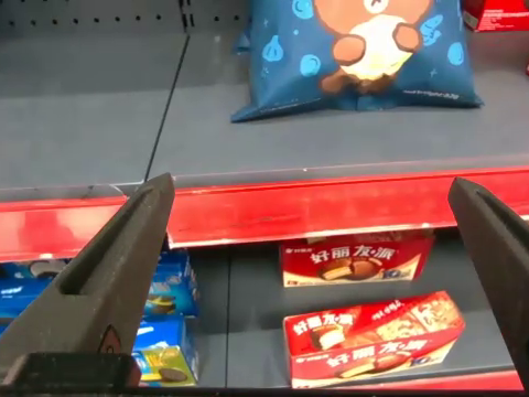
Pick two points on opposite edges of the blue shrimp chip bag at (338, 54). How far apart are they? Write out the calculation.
Actual size ~ 17.0 cm
Opposite edges: (250, 60), (465, 47)
Size in the image = sqrt((465 - 250)**2 + (60 - 47)**2) = 215 px
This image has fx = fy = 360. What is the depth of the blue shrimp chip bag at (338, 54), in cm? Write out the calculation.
Distance = focal length * actual size / size in the image = 360 * 17.0 / 215 = 28.5 cm
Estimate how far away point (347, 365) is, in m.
0.51
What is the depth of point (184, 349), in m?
0.49
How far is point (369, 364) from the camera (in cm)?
51.5
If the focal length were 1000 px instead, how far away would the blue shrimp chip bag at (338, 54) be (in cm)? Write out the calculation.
Distance = focal length * actual size / size in the image = 1000 * 17.0 / 215 = 79.1 cm
